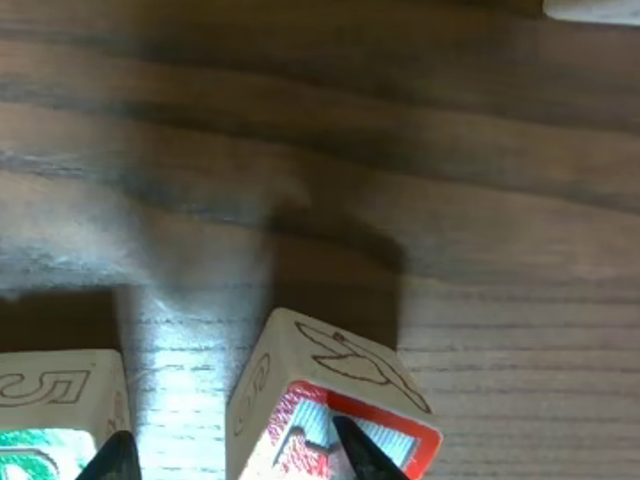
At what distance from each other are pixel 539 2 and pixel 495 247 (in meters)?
0.047

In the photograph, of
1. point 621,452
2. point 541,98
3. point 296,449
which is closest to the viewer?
point 296,449

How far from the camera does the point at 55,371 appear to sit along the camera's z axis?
10.8cm

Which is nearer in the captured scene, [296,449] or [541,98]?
[296,449]

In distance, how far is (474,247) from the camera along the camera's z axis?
12.6 cm

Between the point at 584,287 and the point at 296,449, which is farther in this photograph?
the point at 584,287

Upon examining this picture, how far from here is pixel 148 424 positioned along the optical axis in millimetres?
125

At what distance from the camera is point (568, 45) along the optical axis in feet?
0.388

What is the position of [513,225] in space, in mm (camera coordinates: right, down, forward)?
(39, -3, 126)

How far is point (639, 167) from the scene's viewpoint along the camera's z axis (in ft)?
0.417

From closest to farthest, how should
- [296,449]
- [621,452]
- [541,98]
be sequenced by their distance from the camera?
1. [296,449]
2. [541,98]
3. [621,452]

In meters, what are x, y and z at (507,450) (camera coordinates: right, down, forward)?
(0.043, 0.049, 0.141)

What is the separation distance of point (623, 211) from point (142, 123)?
0.099 m

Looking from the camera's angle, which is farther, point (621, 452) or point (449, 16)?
point (621, 452)

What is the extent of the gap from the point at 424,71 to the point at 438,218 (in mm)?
29

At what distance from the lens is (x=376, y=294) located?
126 mm

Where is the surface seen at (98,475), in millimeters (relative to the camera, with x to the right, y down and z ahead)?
(-29, 31, 71)

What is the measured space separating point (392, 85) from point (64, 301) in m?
0.079

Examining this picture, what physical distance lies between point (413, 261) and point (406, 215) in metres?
0.010

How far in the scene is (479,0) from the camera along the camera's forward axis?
0.372 feet

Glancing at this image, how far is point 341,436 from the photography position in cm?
8.7

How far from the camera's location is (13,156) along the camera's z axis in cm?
10.6

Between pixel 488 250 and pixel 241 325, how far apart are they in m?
0.054
